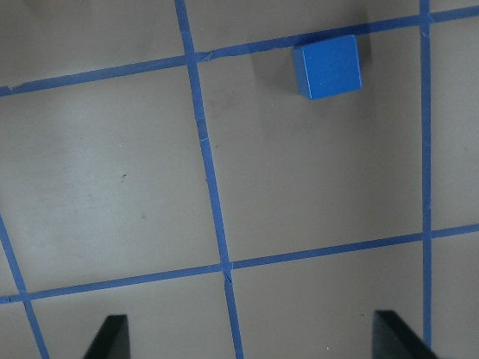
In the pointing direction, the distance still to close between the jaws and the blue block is twenty-two centimetres.
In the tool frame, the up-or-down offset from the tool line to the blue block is fourteen centimetres up.
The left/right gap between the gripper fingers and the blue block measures nine centimetres right.
